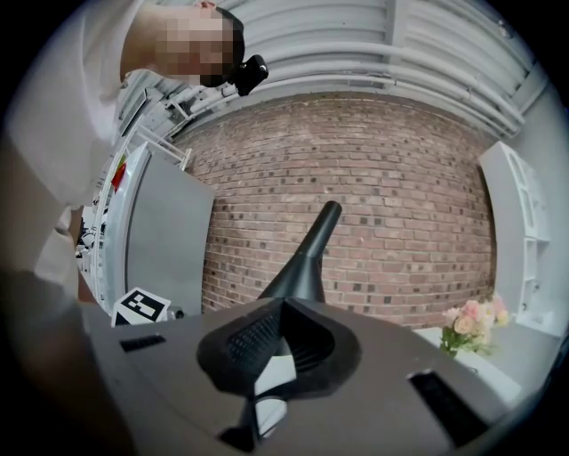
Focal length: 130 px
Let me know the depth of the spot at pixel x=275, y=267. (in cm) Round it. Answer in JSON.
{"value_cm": 75}
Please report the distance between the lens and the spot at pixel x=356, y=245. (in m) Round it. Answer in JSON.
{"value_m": 0.65}
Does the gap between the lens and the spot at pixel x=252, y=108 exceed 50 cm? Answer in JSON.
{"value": true}
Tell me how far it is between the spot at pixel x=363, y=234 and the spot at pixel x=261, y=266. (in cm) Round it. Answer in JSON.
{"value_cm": 59}
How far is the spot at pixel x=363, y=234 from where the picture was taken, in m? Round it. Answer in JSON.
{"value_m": 0.64}
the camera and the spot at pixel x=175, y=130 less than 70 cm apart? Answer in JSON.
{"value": false}
